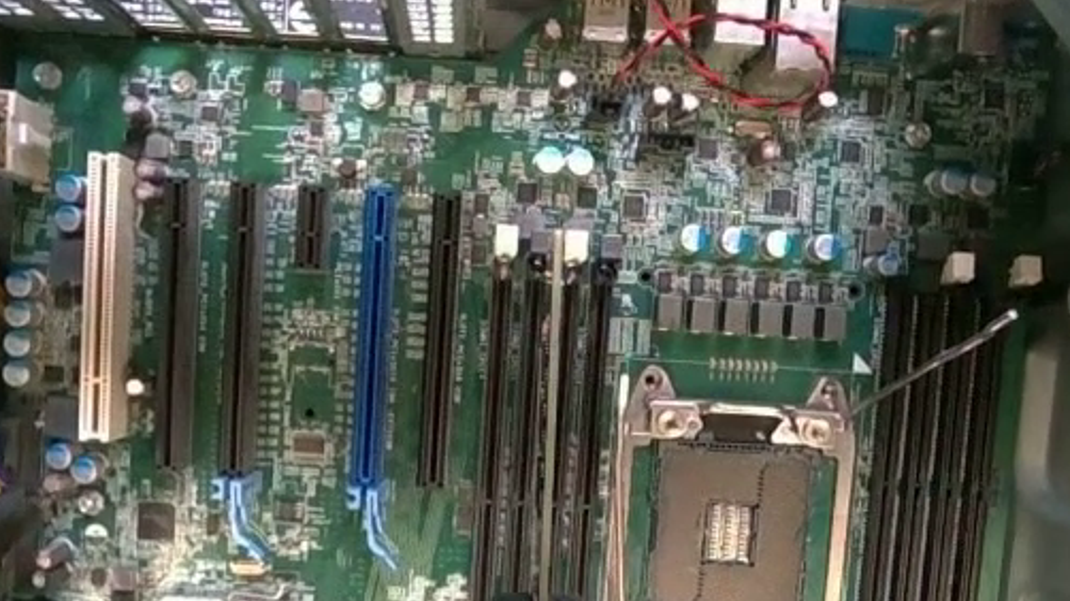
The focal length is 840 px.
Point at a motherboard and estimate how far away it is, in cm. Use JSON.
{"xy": [388, 344], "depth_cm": 25.8}
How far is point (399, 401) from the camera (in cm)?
26.2
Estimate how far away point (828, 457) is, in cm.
26.6
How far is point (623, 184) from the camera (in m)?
0.258
